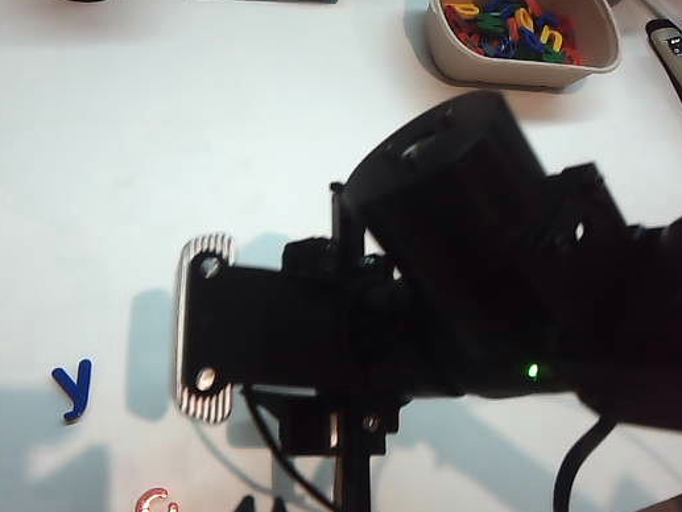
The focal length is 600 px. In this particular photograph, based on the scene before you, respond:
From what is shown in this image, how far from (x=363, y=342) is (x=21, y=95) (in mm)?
320

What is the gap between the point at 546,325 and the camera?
18.9 centimetres

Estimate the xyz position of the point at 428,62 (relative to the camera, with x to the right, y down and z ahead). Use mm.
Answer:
(78, -173, 550)

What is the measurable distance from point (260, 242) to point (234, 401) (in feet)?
0.382

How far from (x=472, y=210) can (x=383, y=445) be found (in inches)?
5.99

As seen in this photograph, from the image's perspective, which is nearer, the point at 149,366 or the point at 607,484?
the point at 149,366

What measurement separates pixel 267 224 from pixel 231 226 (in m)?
0.026

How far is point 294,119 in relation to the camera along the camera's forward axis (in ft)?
1.581

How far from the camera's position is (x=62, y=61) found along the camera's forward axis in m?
0.434

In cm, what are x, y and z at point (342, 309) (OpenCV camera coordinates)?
(0.1, 2.3, 25.3)

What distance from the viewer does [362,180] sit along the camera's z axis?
0.678 feet

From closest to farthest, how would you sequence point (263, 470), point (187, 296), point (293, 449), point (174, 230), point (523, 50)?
point (187, 296) < point (293, 449) < point (263, 470) < point (174, 230) < point (523, 50)

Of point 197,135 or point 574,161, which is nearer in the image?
point 197,135

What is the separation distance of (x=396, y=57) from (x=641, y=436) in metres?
0.374

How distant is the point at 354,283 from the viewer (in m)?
0.263

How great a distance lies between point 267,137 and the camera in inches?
18.40

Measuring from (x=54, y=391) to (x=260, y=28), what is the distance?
326 mm

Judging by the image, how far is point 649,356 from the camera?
0.173 m

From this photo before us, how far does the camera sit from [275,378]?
9.17 inches

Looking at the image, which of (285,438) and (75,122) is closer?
(285,438)

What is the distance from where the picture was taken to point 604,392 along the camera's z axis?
18.8cm

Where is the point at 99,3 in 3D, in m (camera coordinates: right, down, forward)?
(-0.184, -0.193, 0.461)

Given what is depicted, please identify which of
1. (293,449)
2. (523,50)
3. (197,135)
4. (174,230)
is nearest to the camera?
(293,449)
